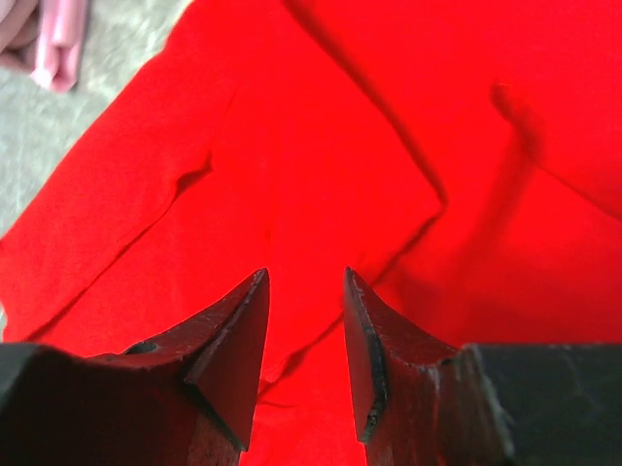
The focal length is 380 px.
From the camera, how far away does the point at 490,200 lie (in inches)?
5.51

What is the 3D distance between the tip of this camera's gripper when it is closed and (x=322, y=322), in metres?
0.048

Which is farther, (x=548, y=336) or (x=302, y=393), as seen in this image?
(x=302, y=393)

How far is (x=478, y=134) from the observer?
13.8 cm

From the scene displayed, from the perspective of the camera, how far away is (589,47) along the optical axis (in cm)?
11.7

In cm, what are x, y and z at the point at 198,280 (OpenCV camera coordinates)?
(-7.4, 3.0, 23.7)

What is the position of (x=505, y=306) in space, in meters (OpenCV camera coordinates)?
(0.070, 0.028, 0.143)

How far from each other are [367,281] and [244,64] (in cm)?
12.3

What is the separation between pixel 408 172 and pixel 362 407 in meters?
0.097

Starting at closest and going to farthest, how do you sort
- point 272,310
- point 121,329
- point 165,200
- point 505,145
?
point 505,145 → point 272,310 → point 165,200 → point 121,329

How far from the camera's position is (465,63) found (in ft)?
0.448

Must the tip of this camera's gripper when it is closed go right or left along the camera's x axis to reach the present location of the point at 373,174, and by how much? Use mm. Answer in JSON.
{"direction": "right", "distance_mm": 29}

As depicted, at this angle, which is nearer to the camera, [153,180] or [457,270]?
[457,270]

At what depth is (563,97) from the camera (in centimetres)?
12.2

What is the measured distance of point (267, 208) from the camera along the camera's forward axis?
19.6 cm

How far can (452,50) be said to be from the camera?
0.453ft

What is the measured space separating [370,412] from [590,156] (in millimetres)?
106

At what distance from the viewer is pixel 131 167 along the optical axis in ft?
0.832

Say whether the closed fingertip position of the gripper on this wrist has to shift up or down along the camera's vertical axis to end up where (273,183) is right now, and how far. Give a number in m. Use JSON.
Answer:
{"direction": "up", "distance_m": 0.043}

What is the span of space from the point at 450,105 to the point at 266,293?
0.098 metres

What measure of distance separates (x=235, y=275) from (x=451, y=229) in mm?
122

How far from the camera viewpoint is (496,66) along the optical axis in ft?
0.430

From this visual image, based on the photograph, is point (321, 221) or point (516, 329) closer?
point (516, 329)

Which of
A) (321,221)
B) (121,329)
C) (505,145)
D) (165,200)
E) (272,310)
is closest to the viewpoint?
(505,145)

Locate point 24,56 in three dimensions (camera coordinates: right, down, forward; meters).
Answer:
(-0.206, -0.122, 0.266)

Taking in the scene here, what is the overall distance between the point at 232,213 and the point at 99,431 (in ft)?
0.563

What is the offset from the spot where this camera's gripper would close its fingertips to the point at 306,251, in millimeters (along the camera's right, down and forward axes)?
(-1, -8, 39)
